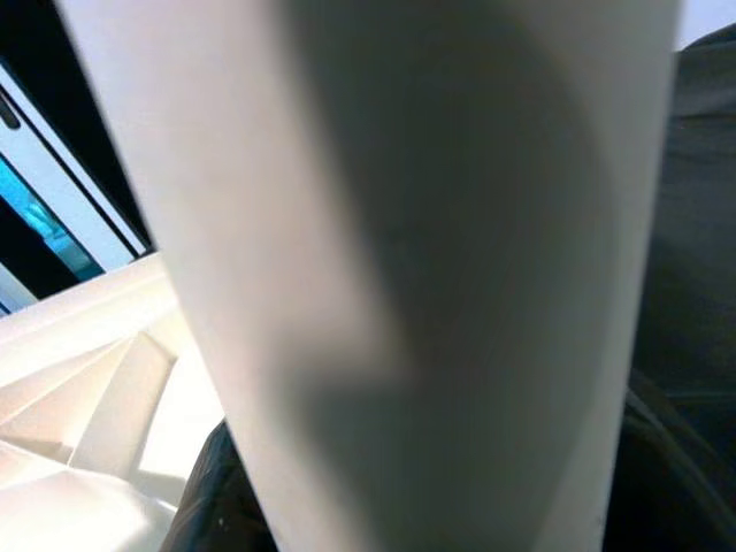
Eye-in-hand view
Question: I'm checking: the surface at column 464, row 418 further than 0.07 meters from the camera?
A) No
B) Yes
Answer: A

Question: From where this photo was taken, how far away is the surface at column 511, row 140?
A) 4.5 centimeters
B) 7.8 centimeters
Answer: A

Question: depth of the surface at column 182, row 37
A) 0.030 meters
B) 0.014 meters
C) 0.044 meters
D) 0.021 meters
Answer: C

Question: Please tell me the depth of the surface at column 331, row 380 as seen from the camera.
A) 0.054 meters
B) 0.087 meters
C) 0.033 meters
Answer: A

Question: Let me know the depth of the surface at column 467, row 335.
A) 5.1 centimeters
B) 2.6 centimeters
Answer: A

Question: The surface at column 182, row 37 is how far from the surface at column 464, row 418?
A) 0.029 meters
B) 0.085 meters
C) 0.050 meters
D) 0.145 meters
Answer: C

